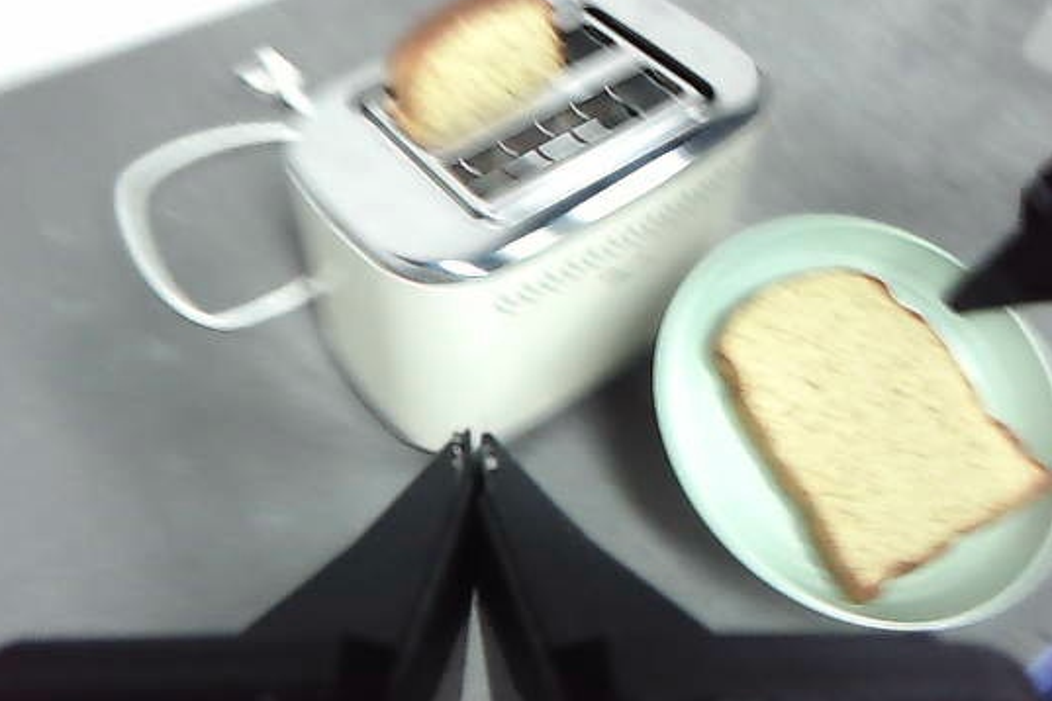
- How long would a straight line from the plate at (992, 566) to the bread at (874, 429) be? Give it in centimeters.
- That's roughly 7.6 centimeters.
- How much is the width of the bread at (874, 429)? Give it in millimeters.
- Roughly 109 millimeters.
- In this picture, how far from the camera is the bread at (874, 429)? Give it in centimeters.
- About 43.9 centimeters from the camera.
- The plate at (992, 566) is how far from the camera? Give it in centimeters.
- Somewhere near 40.7 centimeters.
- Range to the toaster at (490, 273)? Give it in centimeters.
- The camera is 40.3 centimeters from the toaster at (490, 273).
